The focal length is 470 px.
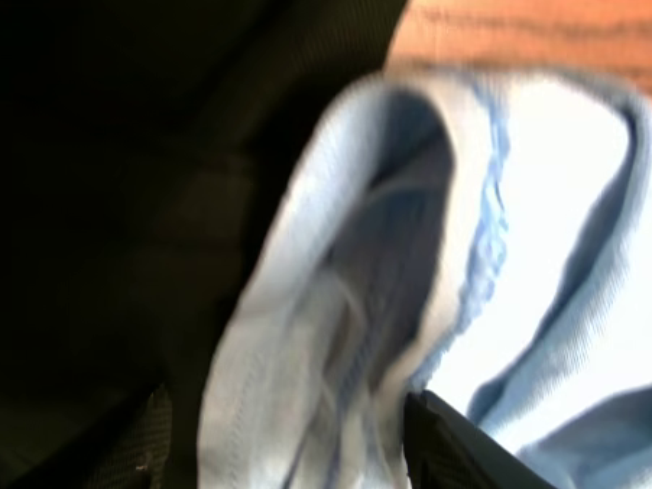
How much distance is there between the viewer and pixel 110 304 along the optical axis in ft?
0.281

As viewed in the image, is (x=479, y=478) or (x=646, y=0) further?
(x=646, y=0)

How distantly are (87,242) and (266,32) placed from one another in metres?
0.049

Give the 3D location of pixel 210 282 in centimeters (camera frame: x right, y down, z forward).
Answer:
(-2.3, 0.7, 9.0)

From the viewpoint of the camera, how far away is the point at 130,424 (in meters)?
0.072

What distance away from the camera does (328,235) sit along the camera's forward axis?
0.090 meters

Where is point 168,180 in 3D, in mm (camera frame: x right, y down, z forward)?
(-29, -12, 84)

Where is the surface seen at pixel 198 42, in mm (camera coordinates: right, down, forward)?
(-22, -34, 78)

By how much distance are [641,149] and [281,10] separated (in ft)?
0.213

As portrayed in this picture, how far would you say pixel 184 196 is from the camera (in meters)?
0.084

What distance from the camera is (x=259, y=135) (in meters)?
0.086

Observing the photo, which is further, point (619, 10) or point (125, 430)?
point (619, 10)

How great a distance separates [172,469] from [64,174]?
0.229ft

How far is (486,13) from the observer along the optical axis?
0.096 meters

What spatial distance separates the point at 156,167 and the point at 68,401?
0.051 metres

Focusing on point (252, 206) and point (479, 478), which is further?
point (252, 206)

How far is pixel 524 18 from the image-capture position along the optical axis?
0.099m

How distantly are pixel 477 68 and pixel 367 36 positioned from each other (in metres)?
0.027

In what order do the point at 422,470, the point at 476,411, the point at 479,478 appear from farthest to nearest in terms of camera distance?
the point at 476,411 → the point at 422,470 → the point at 479,478

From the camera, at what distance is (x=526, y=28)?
3.92 inches

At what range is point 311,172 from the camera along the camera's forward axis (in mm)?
83

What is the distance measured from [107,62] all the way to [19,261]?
3.9cm

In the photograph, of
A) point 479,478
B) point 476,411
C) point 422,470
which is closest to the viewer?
point 479,478
